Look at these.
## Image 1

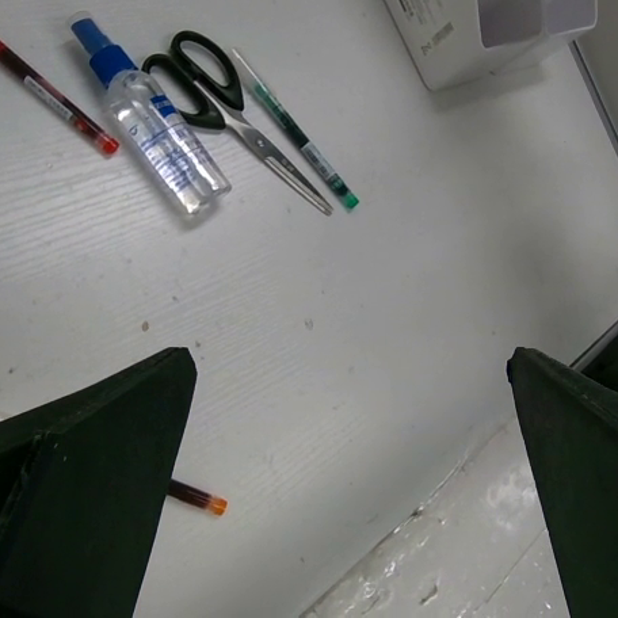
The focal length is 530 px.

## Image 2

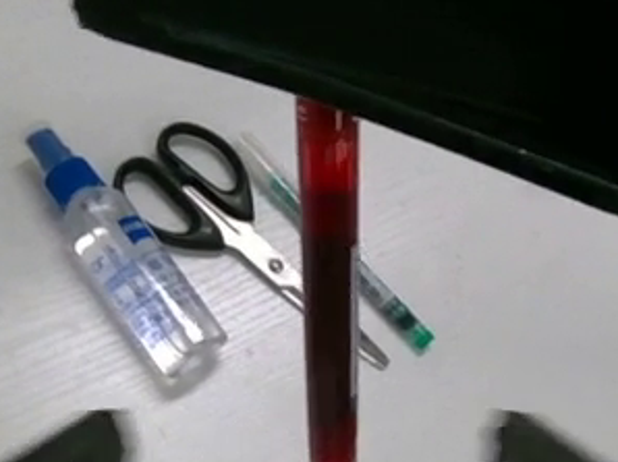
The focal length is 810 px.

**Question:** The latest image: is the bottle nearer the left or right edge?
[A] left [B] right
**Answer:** A

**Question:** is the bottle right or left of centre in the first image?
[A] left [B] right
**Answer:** A

